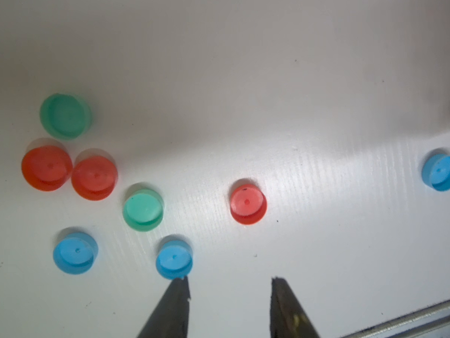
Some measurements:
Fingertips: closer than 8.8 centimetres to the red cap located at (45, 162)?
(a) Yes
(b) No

(b) No

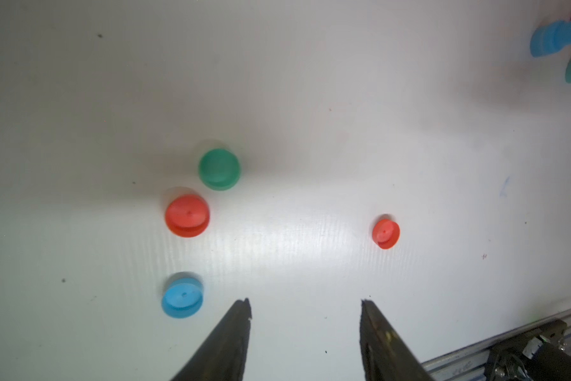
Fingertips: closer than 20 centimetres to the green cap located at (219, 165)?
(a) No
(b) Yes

(b) Yes

